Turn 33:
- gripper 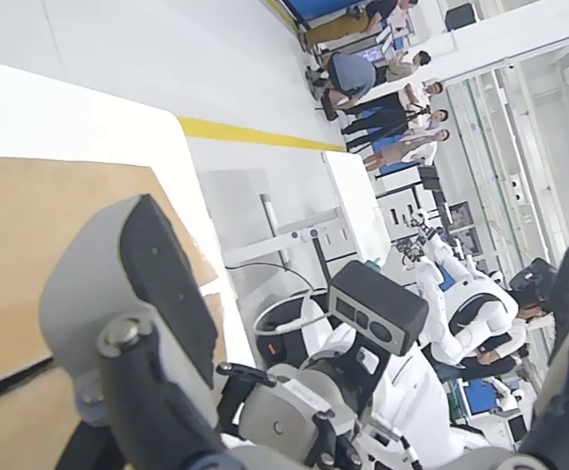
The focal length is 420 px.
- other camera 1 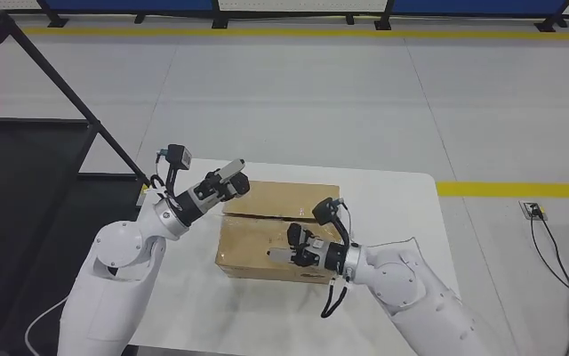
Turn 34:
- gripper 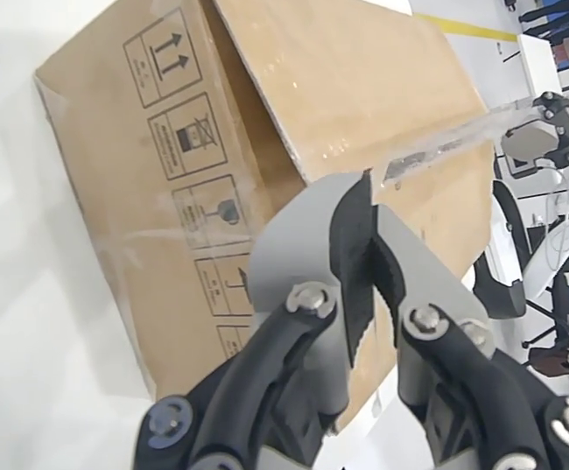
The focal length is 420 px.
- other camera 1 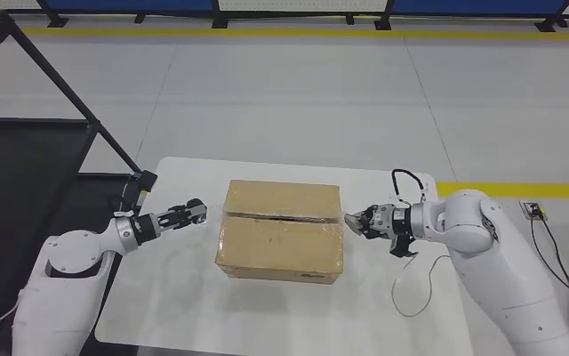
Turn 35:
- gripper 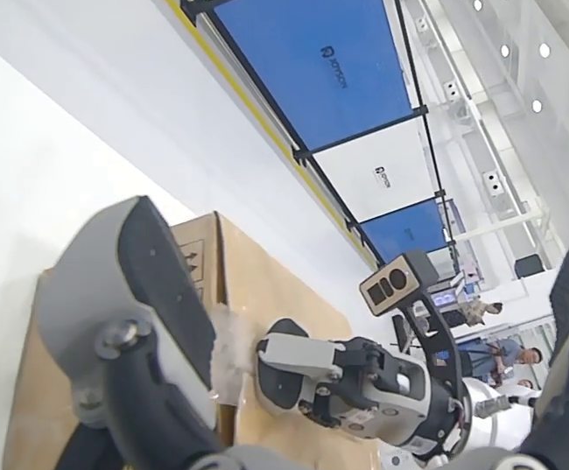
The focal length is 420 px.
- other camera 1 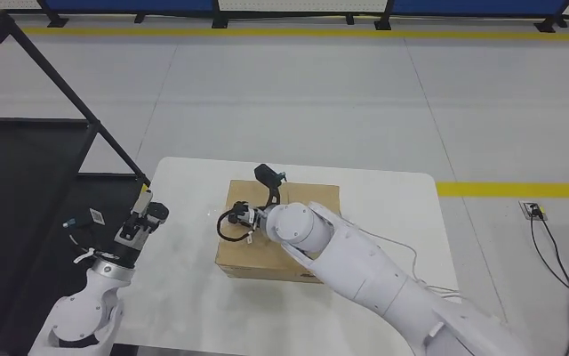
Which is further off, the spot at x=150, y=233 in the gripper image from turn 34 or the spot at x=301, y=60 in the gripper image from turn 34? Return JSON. {"result": "spot at x=150, y=233 in the gripper image from turn 34"}
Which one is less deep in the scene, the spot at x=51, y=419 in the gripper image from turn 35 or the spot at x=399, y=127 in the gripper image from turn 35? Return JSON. {"result": "spot at x=51, y=419 in the gripper image from turn 35"}
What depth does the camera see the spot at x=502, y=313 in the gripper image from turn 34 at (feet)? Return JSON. {"result_ft": 6}
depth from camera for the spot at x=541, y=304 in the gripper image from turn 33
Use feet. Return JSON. {"result_ft": 6}
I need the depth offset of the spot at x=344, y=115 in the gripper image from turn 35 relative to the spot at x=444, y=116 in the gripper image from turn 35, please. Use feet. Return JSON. {"result_ft": -10}
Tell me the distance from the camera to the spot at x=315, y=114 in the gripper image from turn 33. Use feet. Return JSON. {"result_ft": 15}
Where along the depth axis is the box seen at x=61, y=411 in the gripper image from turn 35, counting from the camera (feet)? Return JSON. {"result_ft": 1}
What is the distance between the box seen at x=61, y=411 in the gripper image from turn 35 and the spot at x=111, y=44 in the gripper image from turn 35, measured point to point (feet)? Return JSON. {"result_ft": 6}
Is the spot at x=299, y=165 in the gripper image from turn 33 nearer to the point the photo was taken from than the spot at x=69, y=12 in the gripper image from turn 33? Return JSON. {"result": false}
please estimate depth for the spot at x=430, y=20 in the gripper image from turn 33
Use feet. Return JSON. {"result_ft": 17}
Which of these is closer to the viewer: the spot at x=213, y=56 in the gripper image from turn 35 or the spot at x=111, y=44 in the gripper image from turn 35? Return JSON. {"result": "spot at x=111, y=44 in the gripper image from turn 35"}
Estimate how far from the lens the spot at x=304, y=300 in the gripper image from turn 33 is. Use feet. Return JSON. {"result_ft": 7}
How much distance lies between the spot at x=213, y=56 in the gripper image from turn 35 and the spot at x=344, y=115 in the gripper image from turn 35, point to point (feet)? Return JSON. {"result_ft": 4}
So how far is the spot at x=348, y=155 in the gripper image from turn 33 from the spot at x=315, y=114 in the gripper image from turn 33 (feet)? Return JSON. {"result_ft": 9}
